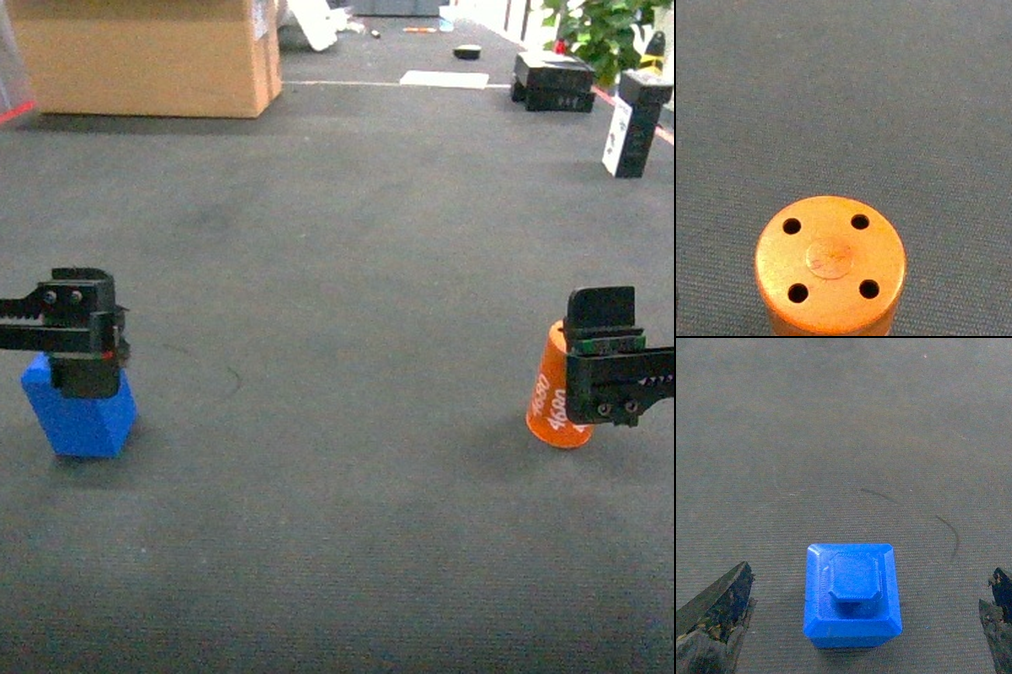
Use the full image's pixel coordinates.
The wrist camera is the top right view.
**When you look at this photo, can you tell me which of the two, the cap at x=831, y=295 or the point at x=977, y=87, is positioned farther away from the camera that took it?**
The point at x=977, y=87, by depth.

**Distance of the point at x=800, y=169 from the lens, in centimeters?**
Roughly 27.0 cm.

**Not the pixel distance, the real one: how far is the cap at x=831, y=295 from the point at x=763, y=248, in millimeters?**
Somewhere around 25 mm.

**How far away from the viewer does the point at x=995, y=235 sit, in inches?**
9.8 in, roughly.

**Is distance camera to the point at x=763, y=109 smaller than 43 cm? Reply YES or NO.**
YES

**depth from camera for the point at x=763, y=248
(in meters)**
Around 0.147 m.

